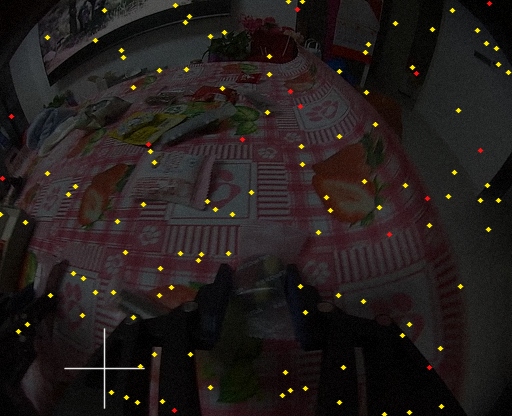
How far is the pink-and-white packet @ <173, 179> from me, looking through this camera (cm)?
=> 14.6 cm from the camera.
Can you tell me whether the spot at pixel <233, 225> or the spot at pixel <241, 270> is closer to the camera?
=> The spot at pixel <241, 270>, by the look of it.
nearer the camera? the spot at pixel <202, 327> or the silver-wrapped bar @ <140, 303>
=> Pretty sure it's the spot at pixel <202, 327>.
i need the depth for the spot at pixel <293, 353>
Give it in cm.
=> It's 8.9 cm away.
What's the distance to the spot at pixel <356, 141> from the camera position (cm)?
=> It's 13.9 cm away.
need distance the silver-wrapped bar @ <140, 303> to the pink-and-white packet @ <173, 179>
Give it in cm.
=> About 9.6 cm.
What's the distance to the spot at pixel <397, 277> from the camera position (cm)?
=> Estimated at 8.8 cm.
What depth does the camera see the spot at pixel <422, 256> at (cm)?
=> 7.5 cm or so.
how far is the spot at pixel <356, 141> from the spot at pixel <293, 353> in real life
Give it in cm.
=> Just about 15.8 cm.
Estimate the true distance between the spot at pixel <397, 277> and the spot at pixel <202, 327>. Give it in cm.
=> Somewhere around 10.3 cm.
